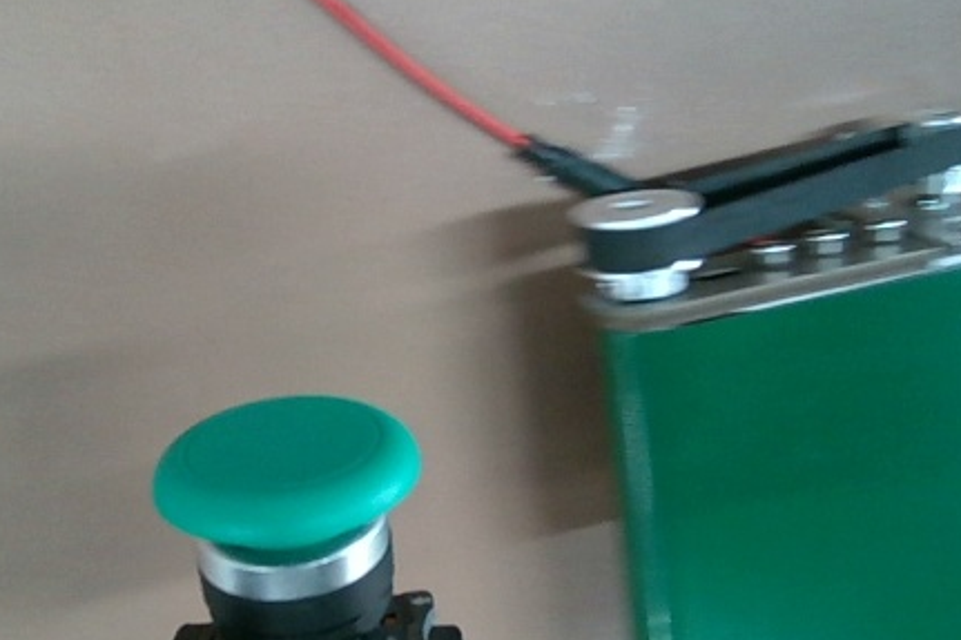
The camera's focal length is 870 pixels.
What's the z-distance of the green-capped button at (290, 471) from the camera? 122 millimeters
With the gripper opened to 85 millimeters, will the green-capped button at (290, 471) fit between the fingers? Yes
